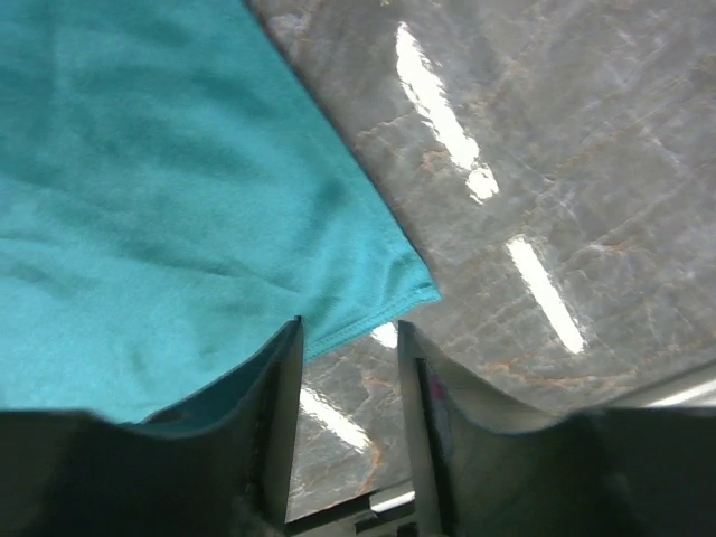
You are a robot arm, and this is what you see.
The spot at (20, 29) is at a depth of 0.140 meters.
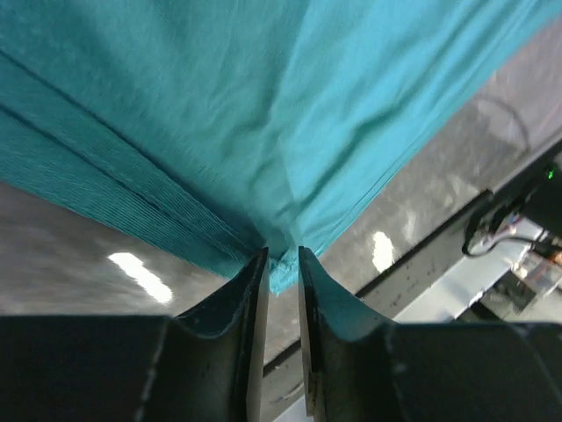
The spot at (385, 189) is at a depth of 0.189 meters.
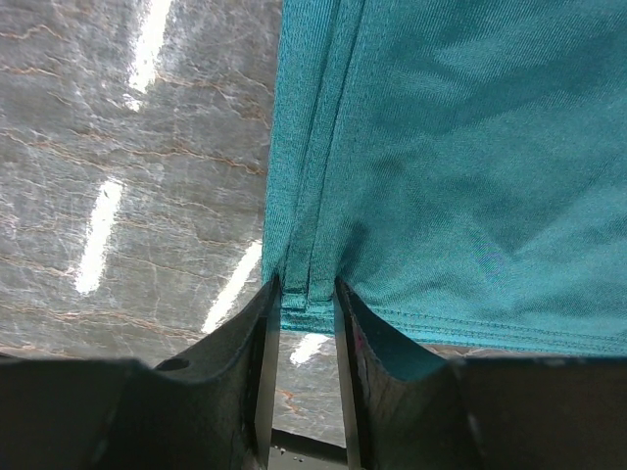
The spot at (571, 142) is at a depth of 0.114 meters.
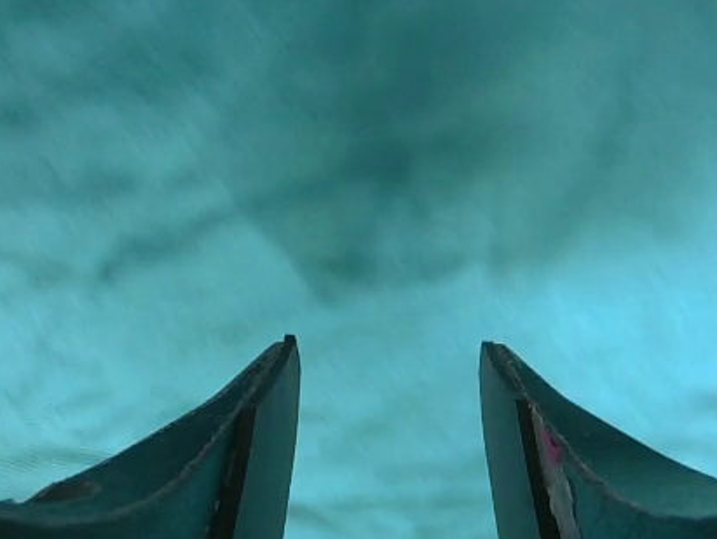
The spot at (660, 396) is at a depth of 0.178 meters.
